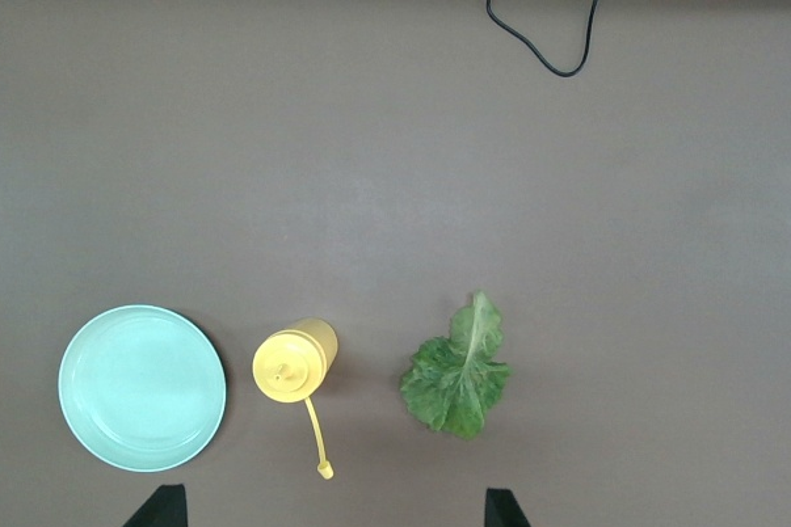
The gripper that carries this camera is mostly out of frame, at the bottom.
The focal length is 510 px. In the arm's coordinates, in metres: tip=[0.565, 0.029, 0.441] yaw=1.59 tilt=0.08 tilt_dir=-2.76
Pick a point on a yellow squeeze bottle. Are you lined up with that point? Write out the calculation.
Yellow squeeze bottle: at (294, 359)
Going straight down, the gripper lands at: (372, 349)
Error right in the picture ~ -0.063 m
Error up in the picture ~ 0.011 m
Picture right, in the arm's axes = (cos(yaw), sin(yaw)) = (cos(1.59), sin(1.59)) = (-0.019, 1.000)
Picture up, in the arm's axes = (-sin(yaw), cos(yaw)) = (-1.000, -0.019)
Move = error right * picture right + error up * picture up = -0.063 * (-0.019, 1.000) + 0.011 * (-1.000, -0.019) = (-0.010, -0.063) m
New position = tip + move = (0.565, 0.029) + (-0.010, -0.063) = (0.555, -0.034) m
Length of the move = sqrt((-0.010)**2 + (-0.063)**2) = 0.064 m
Lined up (within 0.02 m)? 0.064 >= 0.02, so no
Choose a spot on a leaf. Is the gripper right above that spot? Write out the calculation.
Leaf: at (451, 386)
Going straight down, the gripper lands at: (372, 349)
Error right in the picture ~ 0.092 m
Error up in the picture ~ -0.041 m
Picture right, in the arm's axes = (cos(yaw), sin(yaw)) = (cos(1.59), sin(1.59)) = (-0.019, 1.000)
Picture up, in the arm's axes = (-sin(yaw), cos(yaw)) = (-1.000, -0.019)
Move = error right * picture right + error up * picture up = 0.092 * (-0.019, 1.000) + (-0.041) * (-1.000, -0.019) = (0.039, 0.093) m
New position = tip + move = (0.565, 0.029) + (0.039, 0.093) = (0.604, 0.122) m
Length of the move = sqrt(0.039**2 + 0.093**2) = 0.101 m
Lined up (within 0.02 m)? 0.101 >= 0.02, so no
